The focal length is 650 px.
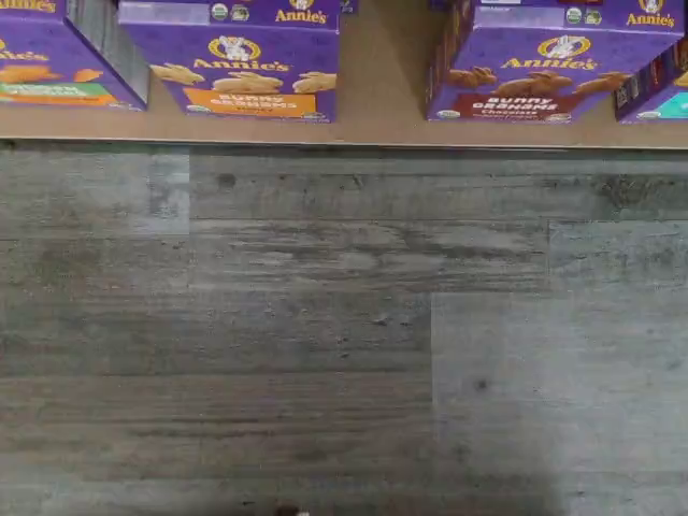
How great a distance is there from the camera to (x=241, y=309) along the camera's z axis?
2.161 feet

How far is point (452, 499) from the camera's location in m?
0.656

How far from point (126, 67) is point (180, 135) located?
0.287ft

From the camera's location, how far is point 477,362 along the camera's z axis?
2.186 ft

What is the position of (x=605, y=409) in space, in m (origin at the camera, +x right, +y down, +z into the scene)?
(0.259, 0.142, 0.669)

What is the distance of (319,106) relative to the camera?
55.4cm

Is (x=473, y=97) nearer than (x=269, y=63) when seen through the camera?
No

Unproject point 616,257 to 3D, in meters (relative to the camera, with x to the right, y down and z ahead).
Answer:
(0.275, -0.013, 0.680)

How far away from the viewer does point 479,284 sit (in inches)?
26.45

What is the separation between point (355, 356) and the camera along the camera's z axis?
661 mm

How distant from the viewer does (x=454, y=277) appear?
67.1 cm

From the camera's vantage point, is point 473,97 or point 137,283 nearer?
point 473,97

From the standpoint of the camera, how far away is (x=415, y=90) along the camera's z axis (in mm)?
612

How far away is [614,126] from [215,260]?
1.345ft

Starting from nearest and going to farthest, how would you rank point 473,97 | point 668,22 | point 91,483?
point 668,22, point 473,97, point 91,483

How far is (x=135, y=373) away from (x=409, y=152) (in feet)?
1.173

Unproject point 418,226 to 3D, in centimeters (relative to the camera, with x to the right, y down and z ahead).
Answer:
(6.8, -4.5, 67.3)

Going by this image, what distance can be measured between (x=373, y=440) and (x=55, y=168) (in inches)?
16.65

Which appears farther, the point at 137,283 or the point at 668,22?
the point at 137,283

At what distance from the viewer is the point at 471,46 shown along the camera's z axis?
0.439 meters

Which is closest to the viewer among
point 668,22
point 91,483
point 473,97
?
point 668,22

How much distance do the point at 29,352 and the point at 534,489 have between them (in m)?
0.524

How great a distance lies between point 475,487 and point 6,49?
558mm
